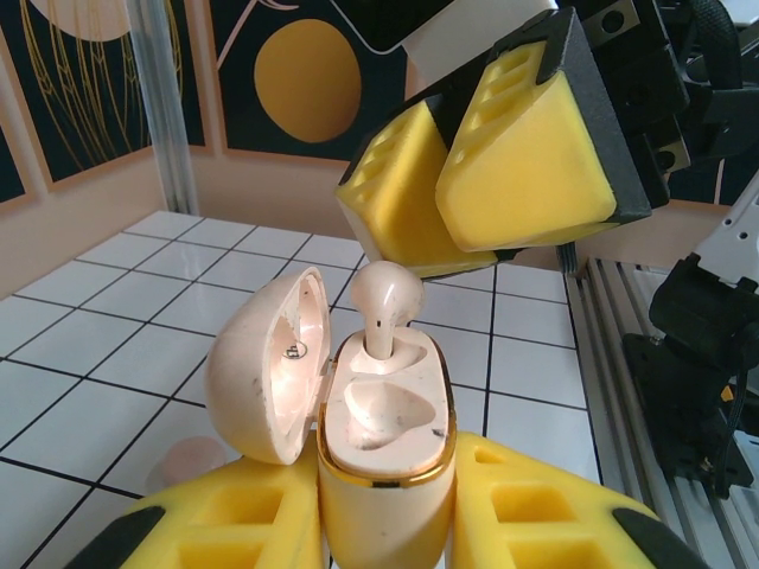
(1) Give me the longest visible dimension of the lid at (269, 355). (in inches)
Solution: 1.3 inches
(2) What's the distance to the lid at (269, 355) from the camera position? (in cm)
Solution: 7.4 centimetres
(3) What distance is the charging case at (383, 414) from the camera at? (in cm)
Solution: 8.0 centimetres
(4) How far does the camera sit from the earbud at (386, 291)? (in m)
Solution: 0.090 metres
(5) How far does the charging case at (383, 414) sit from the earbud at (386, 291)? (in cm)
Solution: 2.3 centimetres
